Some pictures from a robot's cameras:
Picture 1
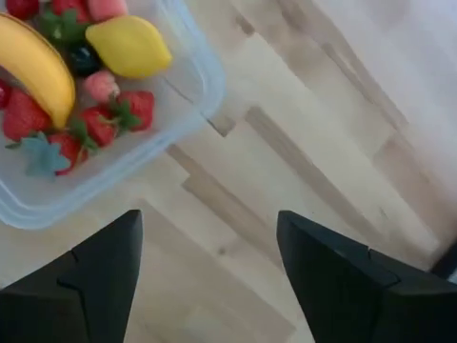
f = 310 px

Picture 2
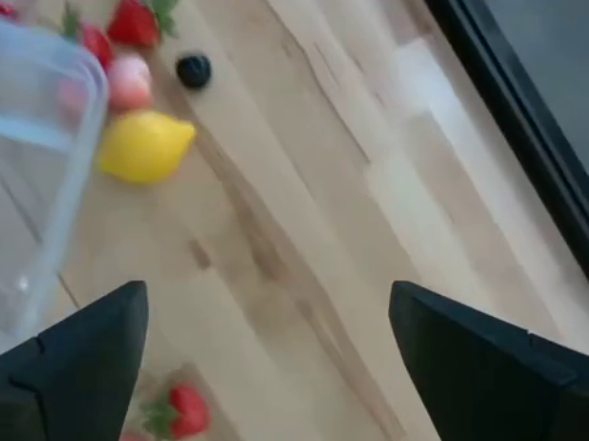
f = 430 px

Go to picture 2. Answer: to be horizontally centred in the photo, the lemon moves right.
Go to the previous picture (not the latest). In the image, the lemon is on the left.
